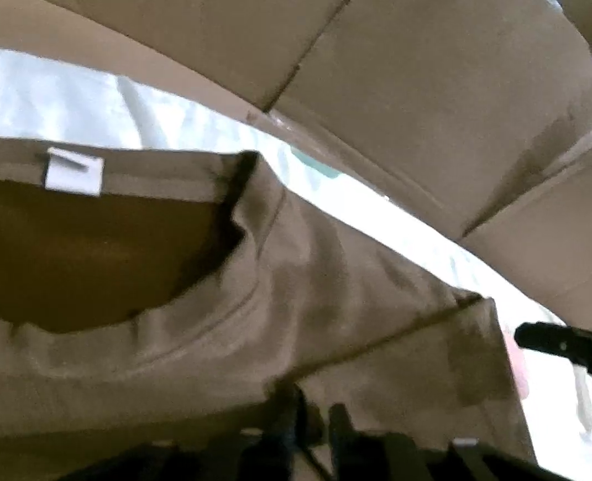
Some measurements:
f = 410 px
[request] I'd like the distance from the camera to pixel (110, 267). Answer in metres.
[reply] 0.146 m
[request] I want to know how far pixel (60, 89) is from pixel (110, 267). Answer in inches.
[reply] 4.2 in
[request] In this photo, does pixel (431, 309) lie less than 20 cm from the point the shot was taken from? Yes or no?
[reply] no
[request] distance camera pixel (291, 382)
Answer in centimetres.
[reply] 16.3 cm
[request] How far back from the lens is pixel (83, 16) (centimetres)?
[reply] 28.3 cm
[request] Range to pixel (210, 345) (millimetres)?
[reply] 151 mm
